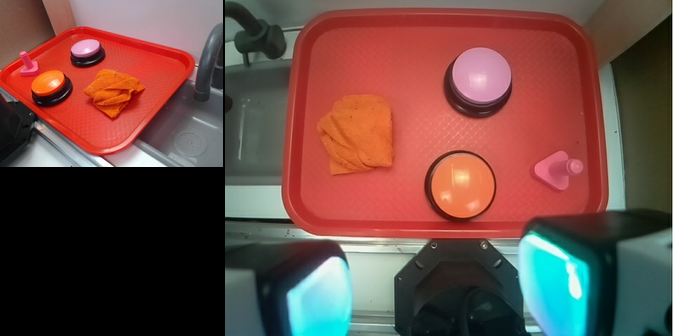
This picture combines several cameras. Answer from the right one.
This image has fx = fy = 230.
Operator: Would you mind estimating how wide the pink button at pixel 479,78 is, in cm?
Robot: 7.0 cm.
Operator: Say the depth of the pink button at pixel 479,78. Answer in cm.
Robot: 26.8 cm.
